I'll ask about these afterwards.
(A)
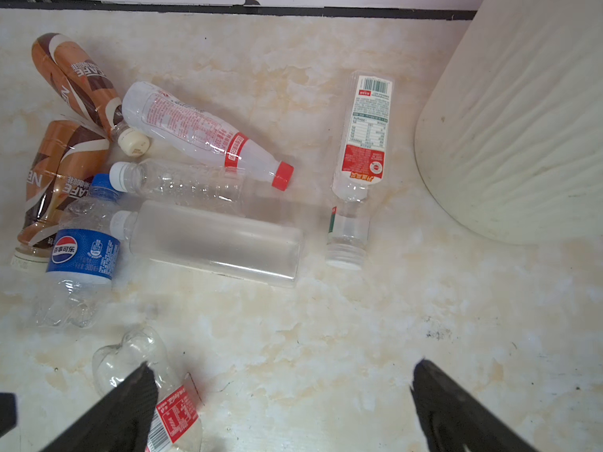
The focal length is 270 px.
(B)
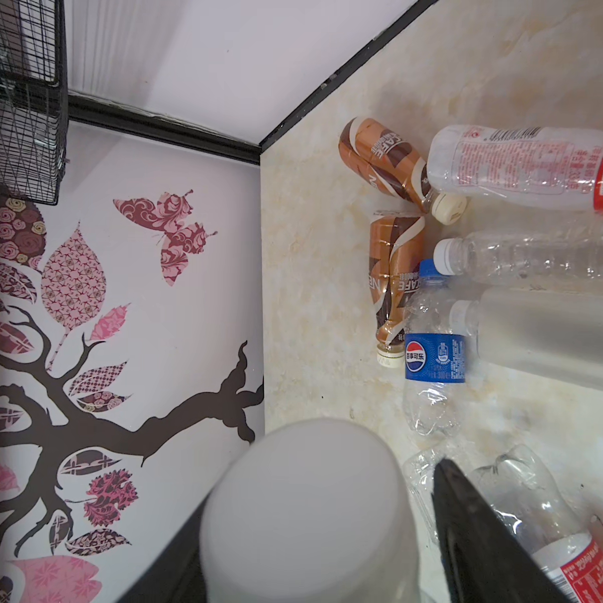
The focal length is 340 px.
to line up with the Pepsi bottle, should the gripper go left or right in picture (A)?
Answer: left
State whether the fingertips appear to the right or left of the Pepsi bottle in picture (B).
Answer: left
